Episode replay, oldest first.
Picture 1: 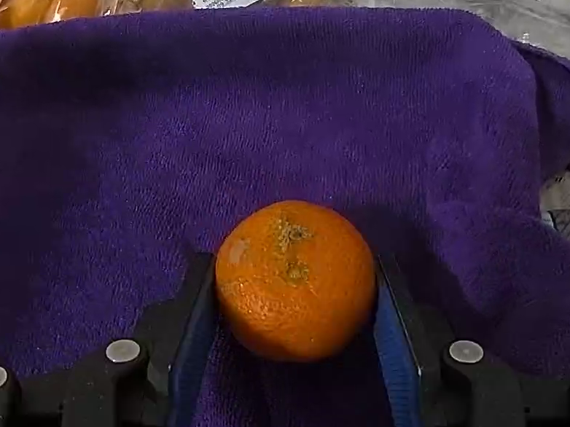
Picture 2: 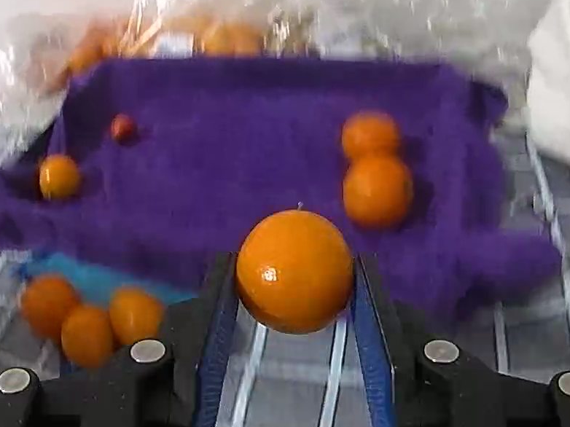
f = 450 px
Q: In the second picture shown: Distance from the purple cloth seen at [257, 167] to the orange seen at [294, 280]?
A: approx. 22.4 centimetres
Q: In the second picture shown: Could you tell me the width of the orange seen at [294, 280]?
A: approx. 2.9 centimetres
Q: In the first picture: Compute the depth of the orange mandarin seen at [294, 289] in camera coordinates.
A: approx. 9.7 centimetres
